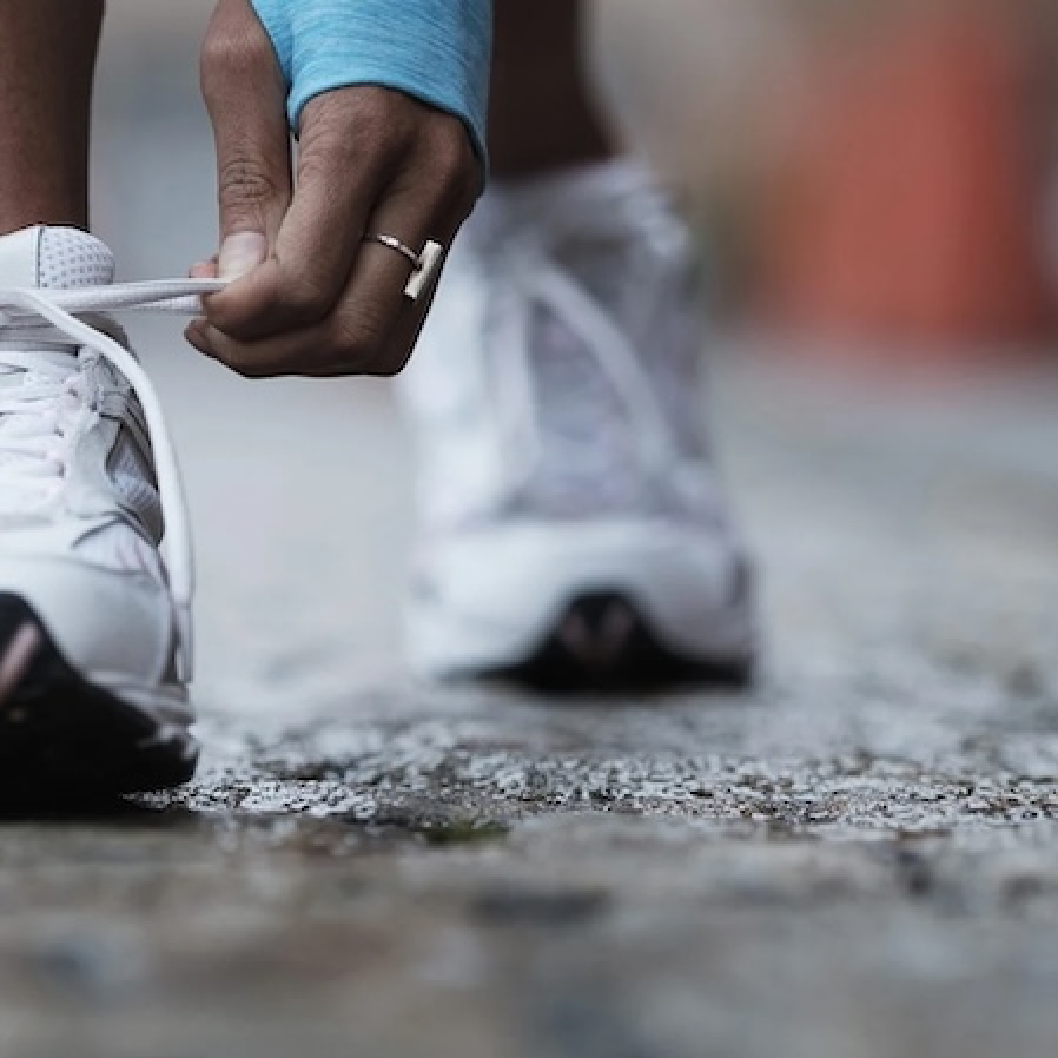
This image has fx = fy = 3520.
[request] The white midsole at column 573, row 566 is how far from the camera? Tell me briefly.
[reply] Roughly 111.5 centimeters.
